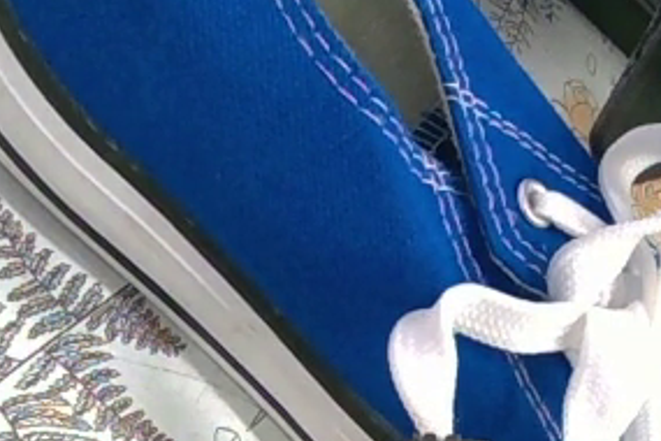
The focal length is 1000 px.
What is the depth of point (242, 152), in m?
0.157
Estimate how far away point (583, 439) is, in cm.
16.3
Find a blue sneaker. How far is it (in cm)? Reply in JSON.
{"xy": [237, 77], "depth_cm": 15.2}
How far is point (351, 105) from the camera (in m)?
0.155
